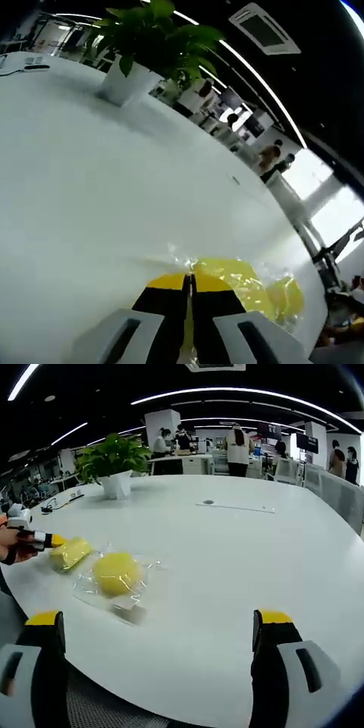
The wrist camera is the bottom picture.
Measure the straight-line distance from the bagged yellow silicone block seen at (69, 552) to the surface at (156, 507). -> About 0.358 m
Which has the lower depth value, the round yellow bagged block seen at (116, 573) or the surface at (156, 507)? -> The round yellow bagged block seen at (116, 573)
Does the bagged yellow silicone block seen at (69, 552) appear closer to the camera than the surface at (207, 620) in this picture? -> No
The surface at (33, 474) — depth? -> About 3.426 m
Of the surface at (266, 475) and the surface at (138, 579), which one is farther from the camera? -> The surface at (266, 475)
